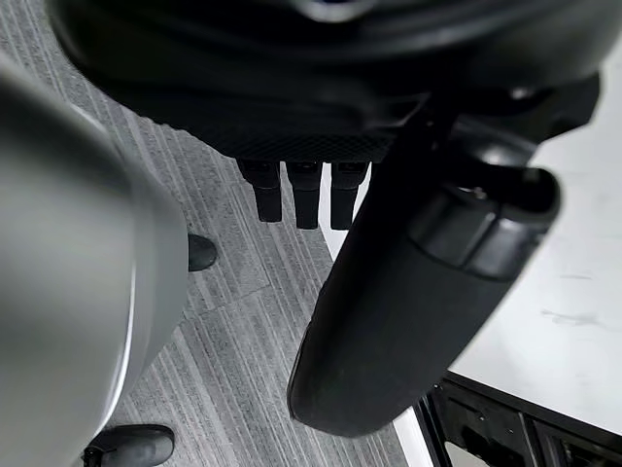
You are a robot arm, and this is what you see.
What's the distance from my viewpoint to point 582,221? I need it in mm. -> I'd say 220 mm.
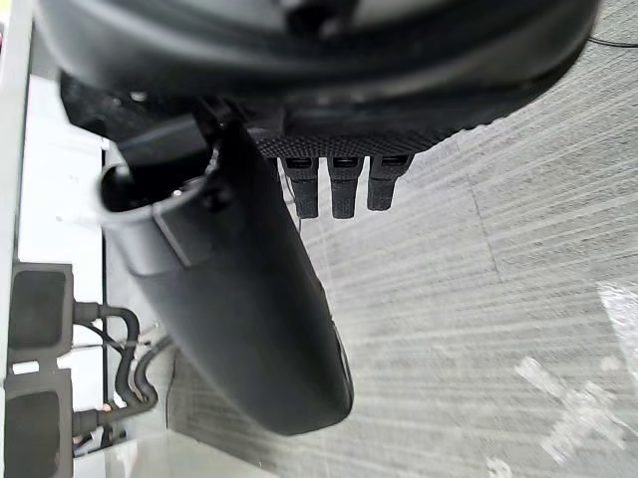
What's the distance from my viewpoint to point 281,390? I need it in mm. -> I'd say 64 mm.
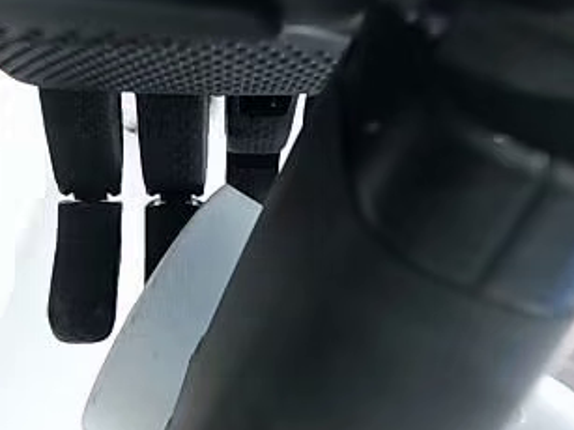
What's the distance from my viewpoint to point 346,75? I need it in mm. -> I'd say 51 mm.
